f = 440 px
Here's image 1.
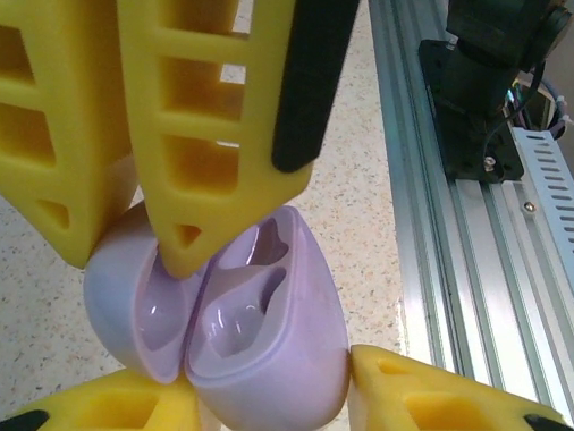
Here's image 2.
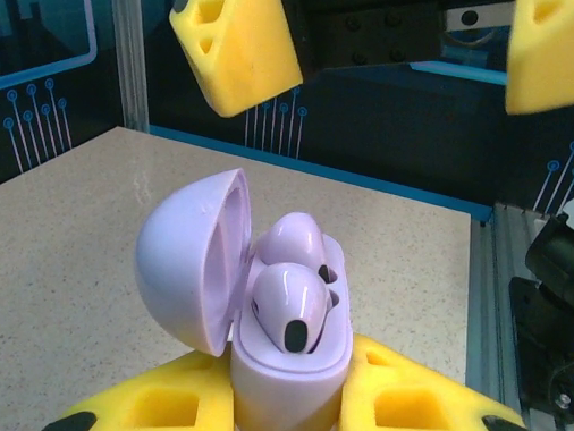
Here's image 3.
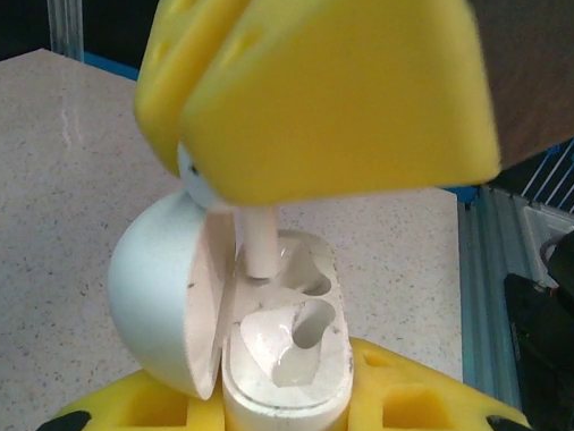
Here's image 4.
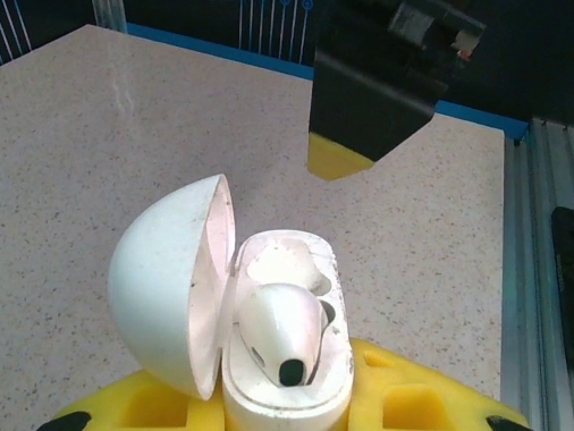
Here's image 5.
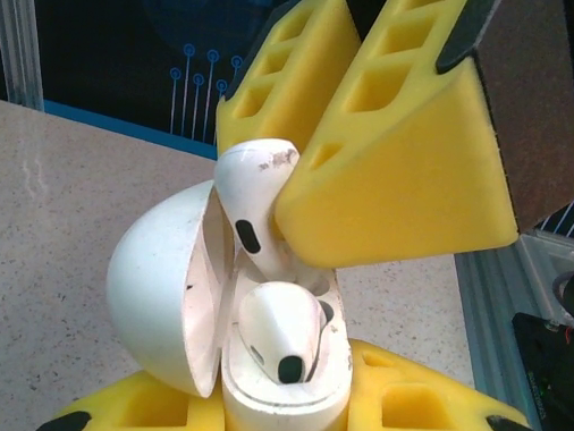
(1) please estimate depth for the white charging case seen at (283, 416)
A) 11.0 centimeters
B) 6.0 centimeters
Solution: B
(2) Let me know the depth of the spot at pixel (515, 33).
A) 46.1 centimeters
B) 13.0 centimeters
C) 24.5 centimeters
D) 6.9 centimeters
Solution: D
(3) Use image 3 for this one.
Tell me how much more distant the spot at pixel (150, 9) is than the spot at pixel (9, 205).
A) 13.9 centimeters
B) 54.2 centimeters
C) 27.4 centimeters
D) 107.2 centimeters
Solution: C
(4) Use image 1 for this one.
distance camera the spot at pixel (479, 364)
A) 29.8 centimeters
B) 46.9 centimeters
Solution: A
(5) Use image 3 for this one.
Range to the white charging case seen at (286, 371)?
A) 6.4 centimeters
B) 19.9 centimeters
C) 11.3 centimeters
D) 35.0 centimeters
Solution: A
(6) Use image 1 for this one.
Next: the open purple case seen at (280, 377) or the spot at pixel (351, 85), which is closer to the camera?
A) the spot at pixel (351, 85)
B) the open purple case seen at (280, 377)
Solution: B
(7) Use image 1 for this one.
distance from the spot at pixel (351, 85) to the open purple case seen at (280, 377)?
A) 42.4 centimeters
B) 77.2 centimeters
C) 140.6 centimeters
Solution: A
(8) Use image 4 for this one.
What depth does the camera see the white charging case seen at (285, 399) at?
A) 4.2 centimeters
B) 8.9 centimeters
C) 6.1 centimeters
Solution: C
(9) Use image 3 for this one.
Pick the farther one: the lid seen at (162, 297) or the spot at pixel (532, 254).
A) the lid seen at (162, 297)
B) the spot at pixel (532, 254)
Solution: B
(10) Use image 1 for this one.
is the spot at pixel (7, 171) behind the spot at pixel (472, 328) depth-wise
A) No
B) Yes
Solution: A
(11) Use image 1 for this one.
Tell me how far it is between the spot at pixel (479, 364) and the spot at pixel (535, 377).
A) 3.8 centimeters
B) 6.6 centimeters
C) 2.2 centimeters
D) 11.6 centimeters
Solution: A
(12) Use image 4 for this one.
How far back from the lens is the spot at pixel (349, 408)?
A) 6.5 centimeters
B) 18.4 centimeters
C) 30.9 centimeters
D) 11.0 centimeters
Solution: A
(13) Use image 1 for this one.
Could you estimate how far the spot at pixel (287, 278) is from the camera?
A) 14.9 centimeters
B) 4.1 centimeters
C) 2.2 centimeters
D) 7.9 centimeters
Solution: D
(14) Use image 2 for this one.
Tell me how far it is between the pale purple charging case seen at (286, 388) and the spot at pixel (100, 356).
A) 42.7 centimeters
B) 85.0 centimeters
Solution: A
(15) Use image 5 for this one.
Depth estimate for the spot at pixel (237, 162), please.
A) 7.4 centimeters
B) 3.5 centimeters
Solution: A
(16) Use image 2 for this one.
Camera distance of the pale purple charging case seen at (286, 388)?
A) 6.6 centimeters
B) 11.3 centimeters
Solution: A
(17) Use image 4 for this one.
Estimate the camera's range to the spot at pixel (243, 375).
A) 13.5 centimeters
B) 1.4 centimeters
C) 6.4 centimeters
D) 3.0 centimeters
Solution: C
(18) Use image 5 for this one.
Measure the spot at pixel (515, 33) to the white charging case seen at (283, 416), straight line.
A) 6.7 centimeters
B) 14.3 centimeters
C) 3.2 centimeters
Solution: A
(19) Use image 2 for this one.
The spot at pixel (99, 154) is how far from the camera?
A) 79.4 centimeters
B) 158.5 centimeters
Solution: A
